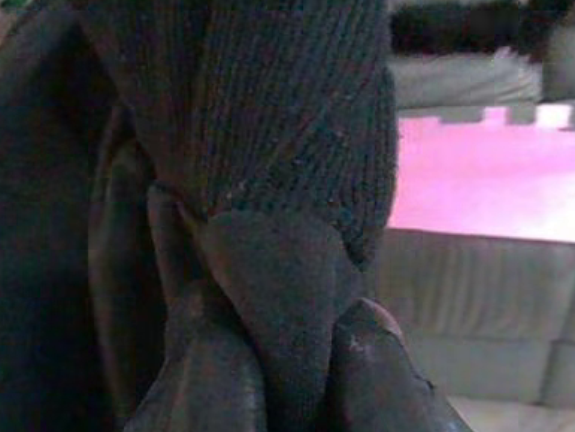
Prompt: Looking at this photo, what's the depth of point (203, 38)? Answer in a sentence.
Response: I'd say 8.1 cm.

Prompt: Looking at this photo, what's the depth of point (495, 132)? Answer in a sentence.
Response: I'd say 104.7 cm.

Prompt: Looking at this photo, what's the depth of point (212, 205)? Answer in a sentence.
Response: I'd say 7.6 cm.

Prompt: Looking at this photo, what's the depth of point (339, 355)? Answer in a sentence.
Response: I'd say 7.0 cm.

Prompt: Looking at this photo, what's the depth of point (329, 2)? Answer in a sentence.
Response: I'd say 7.7 cm.

